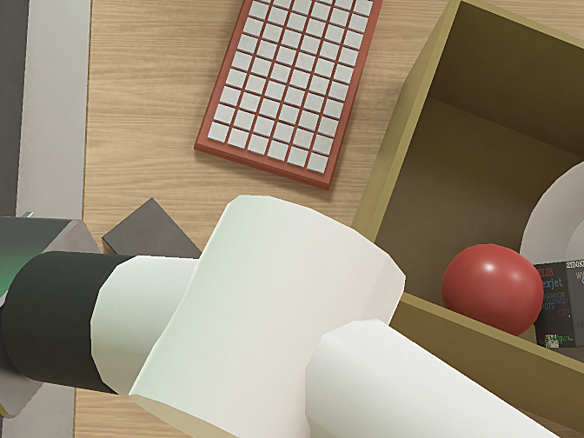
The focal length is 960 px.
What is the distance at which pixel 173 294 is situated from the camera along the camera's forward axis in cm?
38.6

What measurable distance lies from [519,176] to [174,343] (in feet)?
2.035

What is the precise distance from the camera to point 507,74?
2.781 ft

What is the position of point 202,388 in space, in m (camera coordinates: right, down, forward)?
(-0.032, 0.061, 0.345)

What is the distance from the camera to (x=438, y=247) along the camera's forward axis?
886 millimetres

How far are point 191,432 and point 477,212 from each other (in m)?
0.557

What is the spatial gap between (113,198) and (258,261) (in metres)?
0.522

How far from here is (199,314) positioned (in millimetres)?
363

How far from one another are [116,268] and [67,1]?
1.330 meters

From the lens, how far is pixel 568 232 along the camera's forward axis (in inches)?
32.19

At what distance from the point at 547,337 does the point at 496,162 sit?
0.694 feet

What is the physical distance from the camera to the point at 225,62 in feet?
2.960

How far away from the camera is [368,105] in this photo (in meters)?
0.924

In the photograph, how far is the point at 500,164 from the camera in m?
0.920

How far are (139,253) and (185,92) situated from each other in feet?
0.570

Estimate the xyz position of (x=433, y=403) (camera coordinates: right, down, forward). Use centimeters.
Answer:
(5.0, 6.5, 34.1)

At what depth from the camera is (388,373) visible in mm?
348

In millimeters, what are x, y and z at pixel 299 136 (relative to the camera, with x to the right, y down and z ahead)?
(7, -76, 886)
